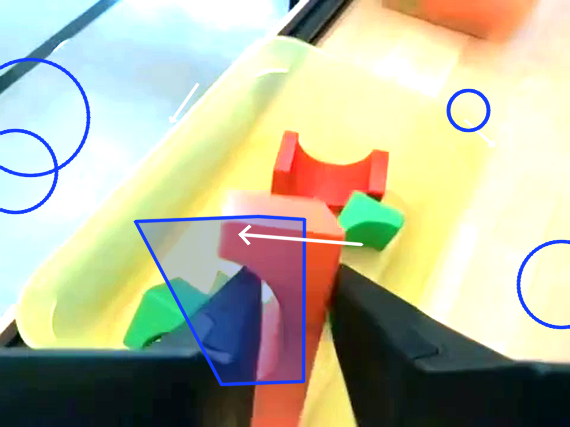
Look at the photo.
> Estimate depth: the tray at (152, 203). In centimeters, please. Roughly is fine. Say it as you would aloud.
seventeen centimetres
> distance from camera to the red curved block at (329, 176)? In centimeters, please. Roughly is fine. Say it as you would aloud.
twenty-two centimetres
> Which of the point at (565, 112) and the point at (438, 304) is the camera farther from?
the point at (565, 112)
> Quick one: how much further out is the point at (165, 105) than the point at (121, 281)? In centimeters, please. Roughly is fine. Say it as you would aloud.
one hundred thirteen centimetres
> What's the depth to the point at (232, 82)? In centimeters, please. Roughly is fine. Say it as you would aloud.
nineteen centimetres
